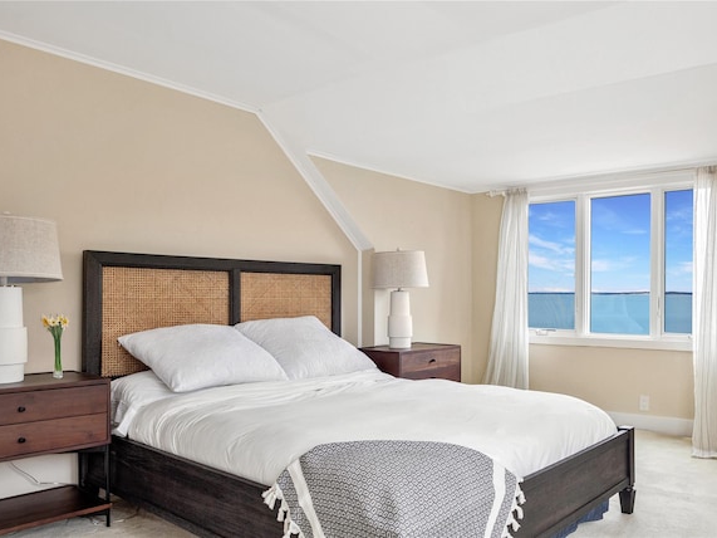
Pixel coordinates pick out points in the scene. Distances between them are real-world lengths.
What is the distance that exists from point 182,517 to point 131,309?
133cm

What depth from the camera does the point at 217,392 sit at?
315 cm

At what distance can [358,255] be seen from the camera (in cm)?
509

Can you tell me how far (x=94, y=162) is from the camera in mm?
3452

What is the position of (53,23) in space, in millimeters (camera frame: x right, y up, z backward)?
(-1415, 1139, -2954)

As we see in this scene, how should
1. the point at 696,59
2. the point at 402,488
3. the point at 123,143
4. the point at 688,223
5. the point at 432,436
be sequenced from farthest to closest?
the point at 688,223
the point at 123,143
the point at 696,59
the point at 432,436
the point at 402,488

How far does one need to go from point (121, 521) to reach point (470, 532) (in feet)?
6.18

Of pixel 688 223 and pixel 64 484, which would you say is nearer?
pixel 64 484

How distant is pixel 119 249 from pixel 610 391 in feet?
13.4

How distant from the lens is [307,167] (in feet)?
15.0

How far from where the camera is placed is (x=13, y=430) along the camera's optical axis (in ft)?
8.79

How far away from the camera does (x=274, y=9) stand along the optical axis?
2.71 meters

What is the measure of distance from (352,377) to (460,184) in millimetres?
2723

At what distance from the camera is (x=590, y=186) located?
5.45 meters

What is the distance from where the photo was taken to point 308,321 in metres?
4.24

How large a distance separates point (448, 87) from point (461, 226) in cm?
286

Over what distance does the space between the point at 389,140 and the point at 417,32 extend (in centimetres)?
149

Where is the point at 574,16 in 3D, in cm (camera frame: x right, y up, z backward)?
(93, 108, -267)

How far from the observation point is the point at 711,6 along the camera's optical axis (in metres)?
2.41

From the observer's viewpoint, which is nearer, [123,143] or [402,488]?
[402,488]

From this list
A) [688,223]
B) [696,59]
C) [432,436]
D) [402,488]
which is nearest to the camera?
[402,488]

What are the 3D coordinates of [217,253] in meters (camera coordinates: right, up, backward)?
(-0.90, 0.10, -4.03)

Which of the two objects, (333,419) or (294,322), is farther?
(294,322)
